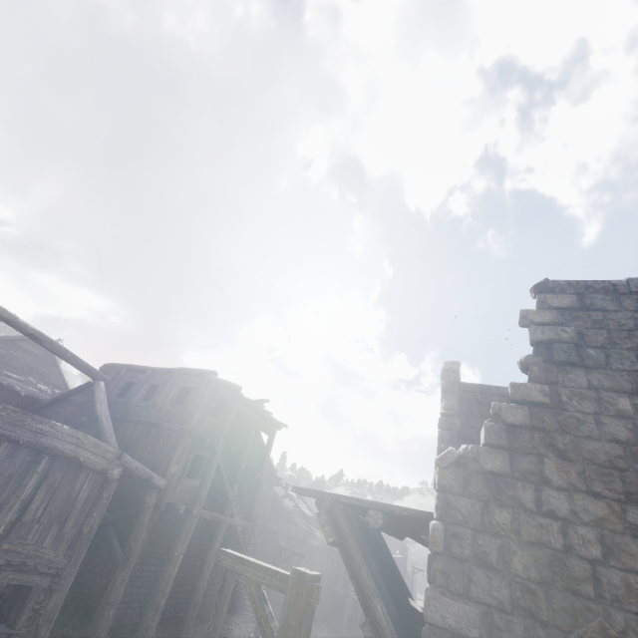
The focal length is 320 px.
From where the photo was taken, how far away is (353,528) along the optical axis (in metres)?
6.40

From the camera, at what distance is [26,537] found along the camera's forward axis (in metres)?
8.74

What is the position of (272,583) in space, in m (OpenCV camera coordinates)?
(-0.58, 3.31, 3.99)

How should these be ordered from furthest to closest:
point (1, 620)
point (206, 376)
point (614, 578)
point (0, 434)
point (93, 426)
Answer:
point (206, 376), point (93, 426), point (1, 620), point (0, 434), point (614, 578)

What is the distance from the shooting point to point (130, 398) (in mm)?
17016

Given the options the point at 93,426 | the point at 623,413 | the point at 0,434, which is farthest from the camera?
the point at 93,426

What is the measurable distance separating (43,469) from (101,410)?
392cm

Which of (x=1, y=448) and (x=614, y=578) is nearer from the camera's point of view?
(x=614, y=578)

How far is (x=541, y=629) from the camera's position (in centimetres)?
402

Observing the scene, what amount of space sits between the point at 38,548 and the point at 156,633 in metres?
9.26

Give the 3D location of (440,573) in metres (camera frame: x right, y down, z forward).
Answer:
(1.74, 3.67, 4.59)

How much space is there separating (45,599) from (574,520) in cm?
1321

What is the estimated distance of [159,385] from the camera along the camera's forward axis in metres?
16.7

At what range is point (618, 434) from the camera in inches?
194

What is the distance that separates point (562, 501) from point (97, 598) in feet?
58.9

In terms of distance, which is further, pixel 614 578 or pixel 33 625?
pixel 33 625

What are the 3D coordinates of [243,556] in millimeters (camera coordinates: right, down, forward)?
(-1038, 3278, 4398)

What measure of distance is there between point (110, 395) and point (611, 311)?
21.3m

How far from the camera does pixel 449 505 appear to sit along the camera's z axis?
5.02 metres

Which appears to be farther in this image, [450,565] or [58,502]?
[58,502]

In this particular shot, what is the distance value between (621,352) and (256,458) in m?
21.1

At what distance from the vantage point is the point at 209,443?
1551 cm

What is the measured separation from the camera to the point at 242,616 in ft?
64.0
